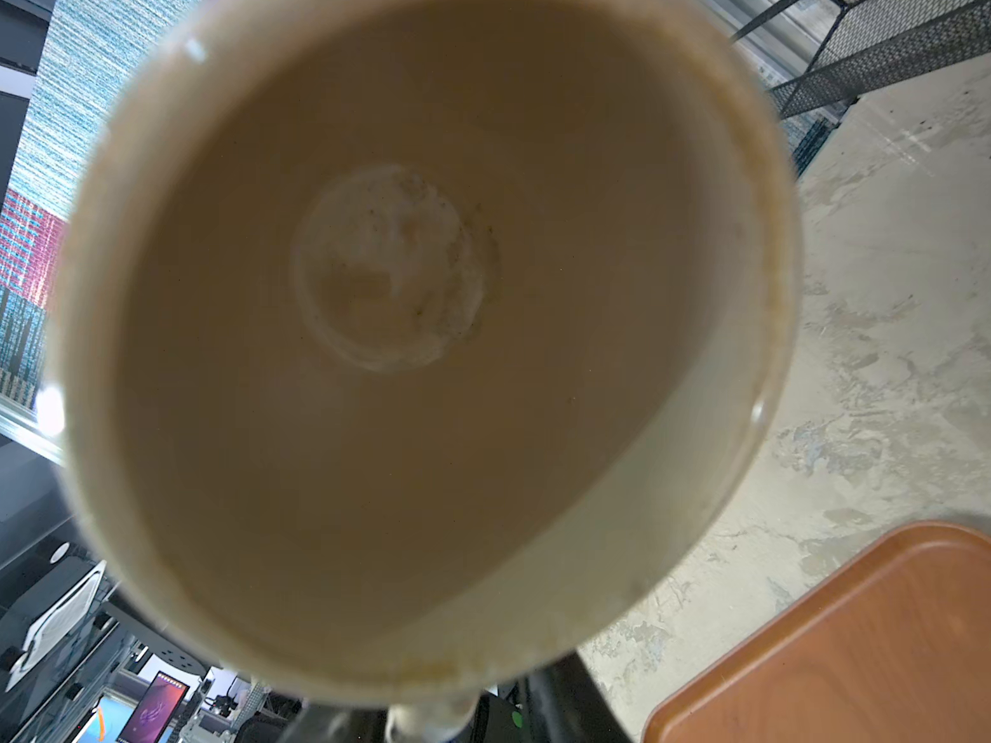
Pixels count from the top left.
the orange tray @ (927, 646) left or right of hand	Right
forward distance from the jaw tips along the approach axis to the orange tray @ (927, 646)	7.4 centimeters
